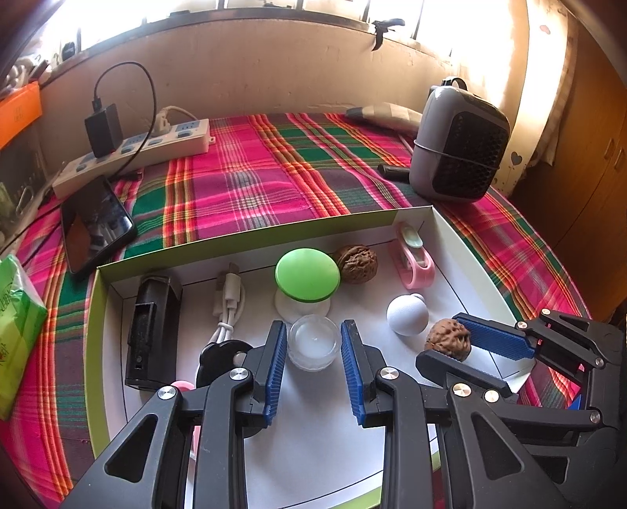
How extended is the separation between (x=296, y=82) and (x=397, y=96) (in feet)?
0.81

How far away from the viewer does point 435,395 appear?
0.220ft

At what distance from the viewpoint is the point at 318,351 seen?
0.11m

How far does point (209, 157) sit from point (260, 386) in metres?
0.27

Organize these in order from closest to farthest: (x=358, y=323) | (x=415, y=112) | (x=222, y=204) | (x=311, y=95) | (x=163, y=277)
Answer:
(x=163, y=277), (x=358, y=323), (x=222, y=204), (x=415, y=112), (x=311, y=95)

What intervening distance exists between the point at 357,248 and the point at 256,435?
121 millimetres

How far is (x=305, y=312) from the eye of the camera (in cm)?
13.7

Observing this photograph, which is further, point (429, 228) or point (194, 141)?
point (194, 141)

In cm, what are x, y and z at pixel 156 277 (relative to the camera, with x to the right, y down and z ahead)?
(-9.0, 0.6, 11.8)

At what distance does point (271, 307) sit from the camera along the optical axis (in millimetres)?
141

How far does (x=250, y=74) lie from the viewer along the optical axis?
32.1 cm

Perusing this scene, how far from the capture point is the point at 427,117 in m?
0.18

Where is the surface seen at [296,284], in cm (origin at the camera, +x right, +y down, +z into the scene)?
(-0.8, 0.9, 11.8)

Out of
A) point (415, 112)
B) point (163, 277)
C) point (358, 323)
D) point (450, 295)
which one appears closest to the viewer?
point (163, 277)

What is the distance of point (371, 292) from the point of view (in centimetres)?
15.7

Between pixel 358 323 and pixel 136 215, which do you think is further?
pixel 136 215

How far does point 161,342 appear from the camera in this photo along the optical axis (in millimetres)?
99

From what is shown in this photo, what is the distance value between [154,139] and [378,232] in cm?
29.2

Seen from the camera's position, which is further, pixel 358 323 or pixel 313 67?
pixel 313 67

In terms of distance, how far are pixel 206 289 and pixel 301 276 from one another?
6.5 centimetres

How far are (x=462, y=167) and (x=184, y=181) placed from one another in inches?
11.31

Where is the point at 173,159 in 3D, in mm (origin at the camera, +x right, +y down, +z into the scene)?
(-172, -132, 240)

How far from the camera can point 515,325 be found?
4.26 inches
